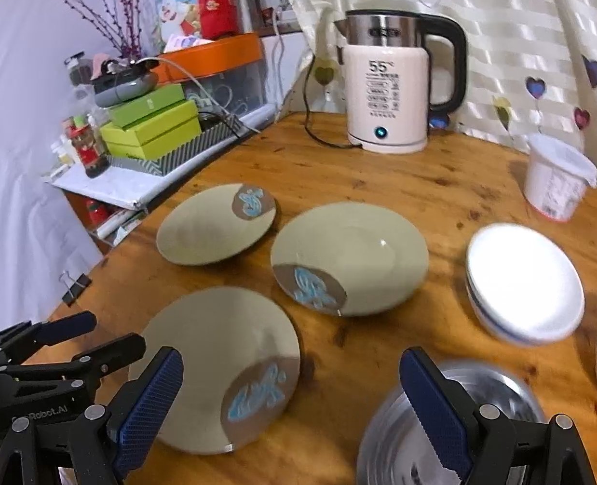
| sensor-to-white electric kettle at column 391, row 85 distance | 38.0 cm |
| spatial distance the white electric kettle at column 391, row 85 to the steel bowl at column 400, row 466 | 44.9 cm |
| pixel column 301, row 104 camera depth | 65.0 cm |
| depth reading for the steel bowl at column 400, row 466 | 13.7 cm |
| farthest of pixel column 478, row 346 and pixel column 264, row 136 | pixel column 264, row 136 |
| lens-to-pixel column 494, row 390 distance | 14.3 cm |
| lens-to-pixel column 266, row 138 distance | 56.3 cm |
